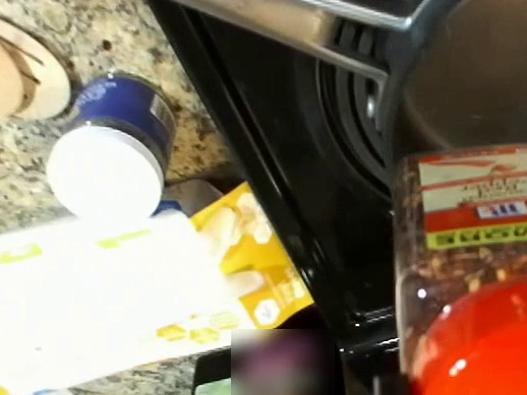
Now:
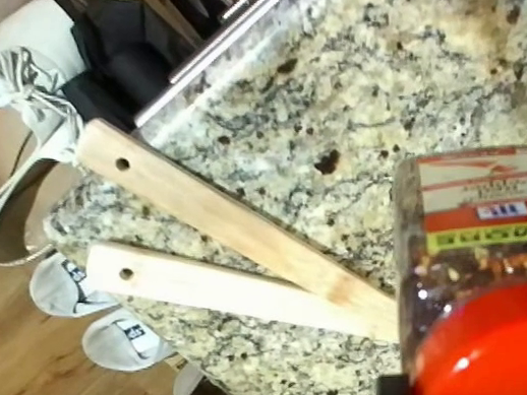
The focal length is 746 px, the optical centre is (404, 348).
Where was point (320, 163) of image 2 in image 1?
out of view
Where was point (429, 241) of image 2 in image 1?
moved
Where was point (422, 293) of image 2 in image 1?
moved
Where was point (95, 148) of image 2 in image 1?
out of view
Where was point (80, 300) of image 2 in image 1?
out of view
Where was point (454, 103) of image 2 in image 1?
out of view
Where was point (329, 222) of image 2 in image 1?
out of view
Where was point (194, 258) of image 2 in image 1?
out of view
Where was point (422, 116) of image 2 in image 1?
out of view
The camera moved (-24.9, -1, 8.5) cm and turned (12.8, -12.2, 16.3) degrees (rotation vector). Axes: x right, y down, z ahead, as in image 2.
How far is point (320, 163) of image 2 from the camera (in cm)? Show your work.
In image 1: out of view, so can't triangulate
Estimated depth ≈ 38.8 cm
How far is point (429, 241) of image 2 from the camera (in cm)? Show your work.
In image 1: it moved, so can't triangulate
Estimated depth ≈ 18.6 cm
